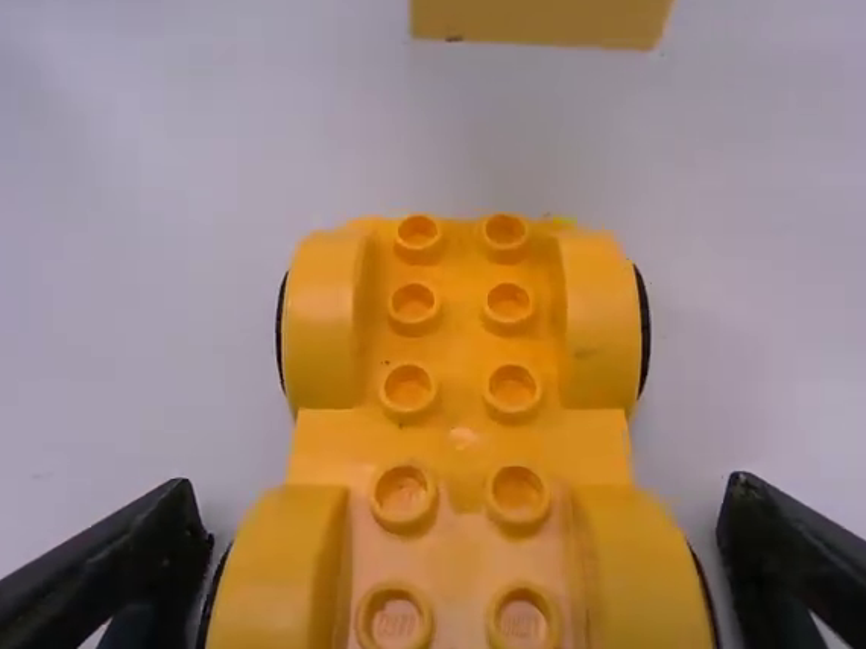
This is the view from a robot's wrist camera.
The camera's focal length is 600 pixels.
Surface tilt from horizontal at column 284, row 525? 28°.
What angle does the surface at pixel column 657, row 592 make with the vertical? 80°.
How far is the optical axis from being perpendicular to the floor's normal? 56°.
